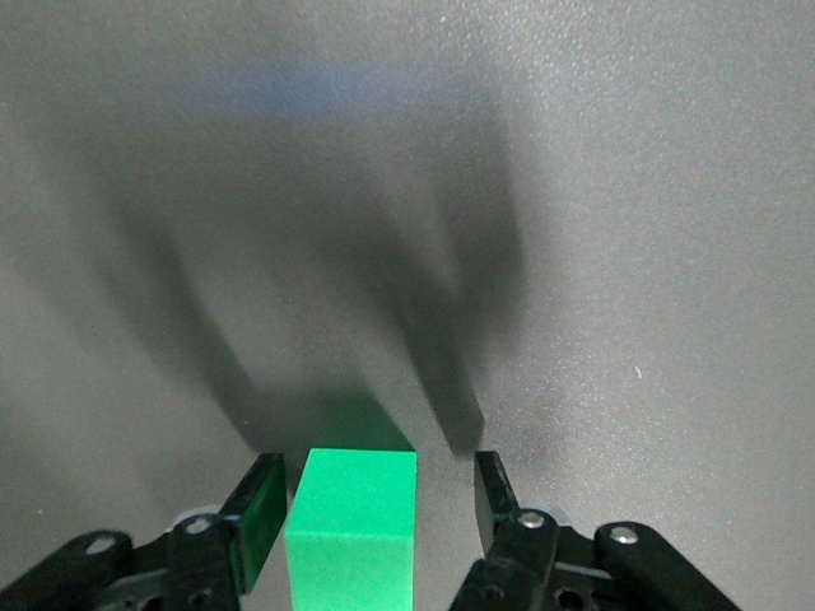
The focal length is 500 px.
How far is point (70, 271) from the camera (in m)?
0.138
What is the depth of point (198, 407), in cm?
15.5
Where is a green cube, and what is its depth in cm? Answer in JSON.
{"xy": [352, 518], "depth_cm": 13.6}
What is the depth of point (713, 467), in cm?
15.9
